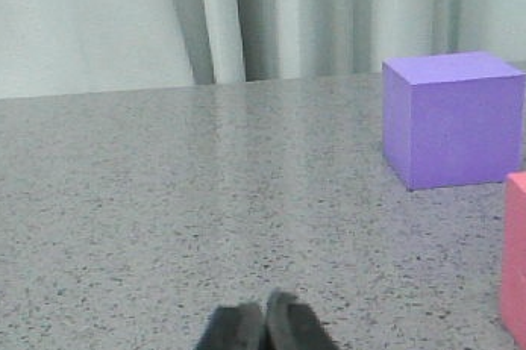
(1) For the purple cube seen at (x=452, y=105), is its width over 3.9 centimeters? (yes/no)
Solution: Yes
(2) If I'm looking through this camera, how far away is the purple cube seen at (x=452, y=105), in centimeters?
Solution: 38.8
